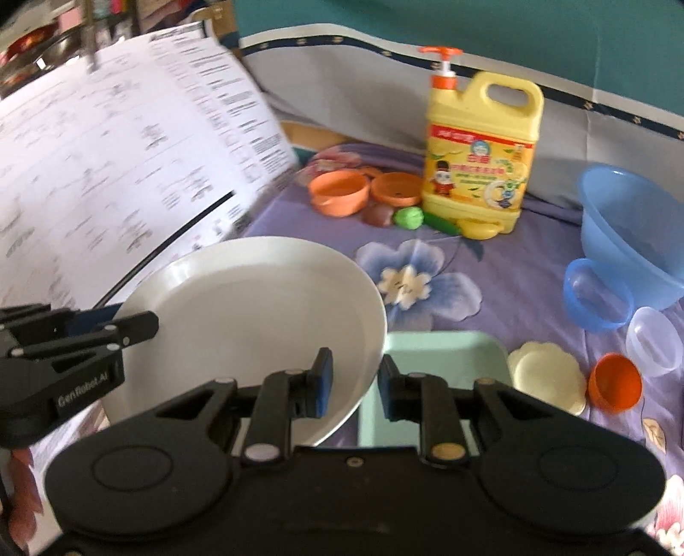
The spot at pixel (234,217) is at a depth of 51 cm.
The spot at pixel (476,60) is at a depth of 42 cm.
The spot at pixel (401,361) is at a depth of 30 cm.
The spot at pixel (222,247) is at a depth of 20 cm.
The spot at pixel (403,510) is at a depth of 4 cm.
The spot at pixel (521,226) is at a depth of 45 cm.
